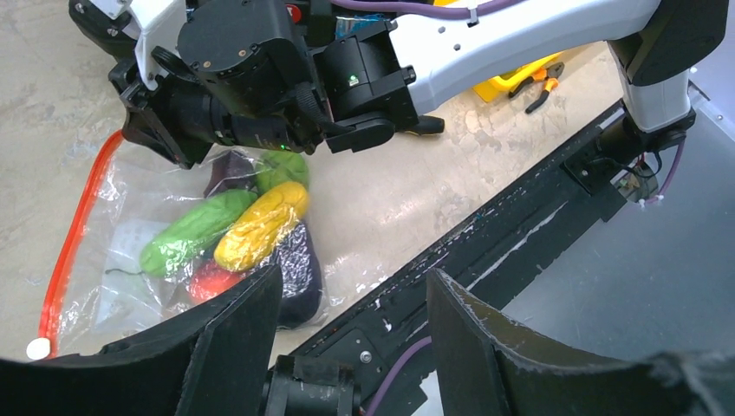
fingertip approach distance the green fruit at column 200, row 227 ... 6.4 inches.
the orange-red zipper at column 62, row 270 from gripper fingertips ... 17.0 inches.
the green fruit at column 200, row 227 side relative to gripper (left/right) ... Left.
